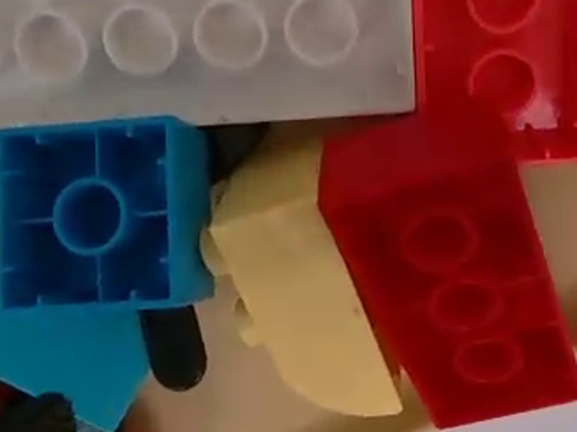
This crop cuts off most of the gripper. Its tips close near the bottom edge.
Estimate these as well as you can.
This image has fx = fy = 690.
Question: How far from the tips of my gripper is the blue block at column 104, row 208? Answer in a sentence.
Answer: Distance from the claw tips to the blue block at column 104, row 208 is estimated at 6 centimeters.

